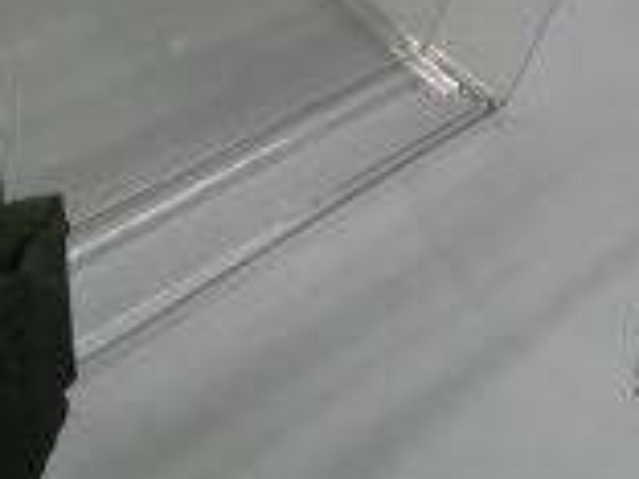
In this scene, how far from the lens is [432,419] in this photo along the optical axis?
188 mm

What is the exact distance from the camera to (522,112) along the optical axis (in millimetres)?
257

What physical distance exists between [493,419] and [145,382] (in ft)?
0.240

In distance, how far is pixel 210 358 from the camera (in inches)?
7.31

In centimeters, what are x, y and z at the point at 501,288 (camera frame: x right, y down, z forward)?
(4.3, 1.1, 21.4)

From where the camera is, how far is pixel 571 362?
8.08 inches

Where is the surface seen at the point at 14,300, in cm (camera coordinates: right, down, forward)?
(-2.9, 0.6, 8.3)

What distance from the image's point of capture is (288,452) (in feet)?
0.578

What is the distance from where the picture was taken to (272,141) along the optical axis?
228 millimetres

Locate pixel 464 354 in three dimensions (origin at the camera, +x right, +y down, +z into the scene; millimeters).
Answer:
(32, 25, 200)

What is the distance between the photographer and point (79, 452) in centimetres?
16.7

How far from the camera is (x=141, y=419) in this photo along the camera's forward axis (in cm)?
17.4

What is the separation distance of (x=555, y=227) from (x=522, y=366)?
4.6cm

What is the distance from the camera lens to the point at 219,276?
7.83 inches
